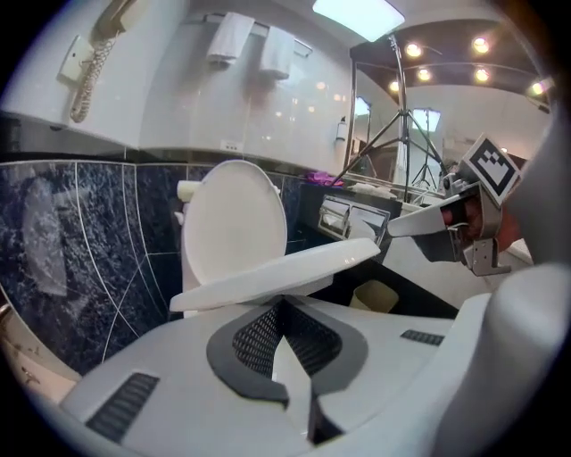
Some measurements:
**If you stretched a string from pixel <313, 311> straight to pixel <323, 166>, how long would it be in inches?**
34.4 inches

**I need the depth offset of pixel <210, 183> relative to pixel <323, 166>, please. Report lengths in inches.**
-16.6 inches

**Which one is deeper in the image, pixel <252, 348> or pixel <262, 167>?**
pixel <262, 167>

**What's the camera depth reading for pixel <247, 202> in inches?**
17.6 inches

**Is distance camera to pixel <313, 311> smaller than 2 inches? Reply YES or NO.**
NO

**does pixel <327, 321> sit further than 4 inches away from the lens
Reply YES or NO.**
NO

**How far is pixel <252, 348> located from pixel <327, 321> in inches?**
1.9 inches

